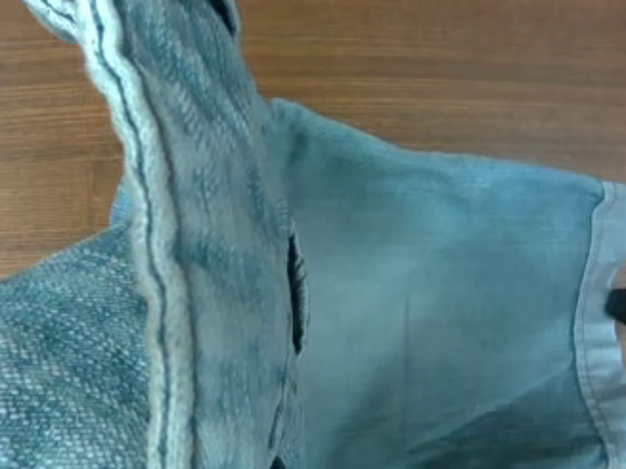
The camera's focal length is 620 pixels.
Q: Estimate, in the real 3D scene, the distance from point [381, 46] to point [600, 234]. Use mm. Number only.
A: 191
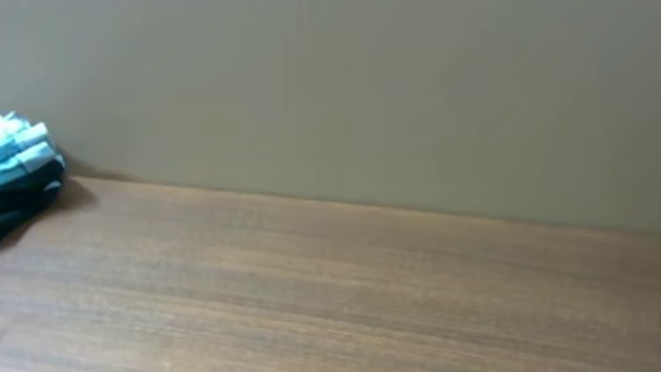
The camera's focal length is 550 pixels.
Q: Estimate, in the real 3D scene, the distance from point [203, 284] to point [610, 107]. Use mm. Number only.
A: 425
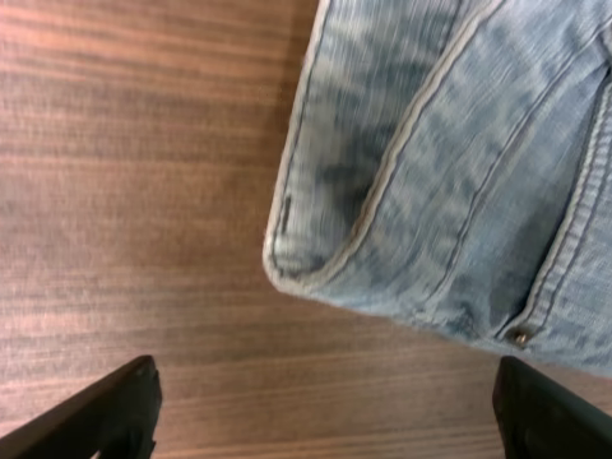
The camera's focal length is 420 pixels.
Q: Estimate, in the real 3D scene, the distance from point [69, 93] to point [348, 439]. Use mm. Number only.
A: 152
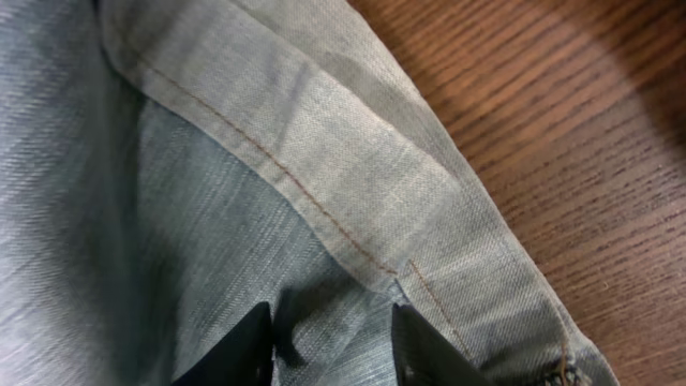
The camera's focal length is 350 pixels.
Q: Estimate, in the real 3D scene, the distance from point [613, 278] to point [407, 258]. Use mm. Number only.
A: 55
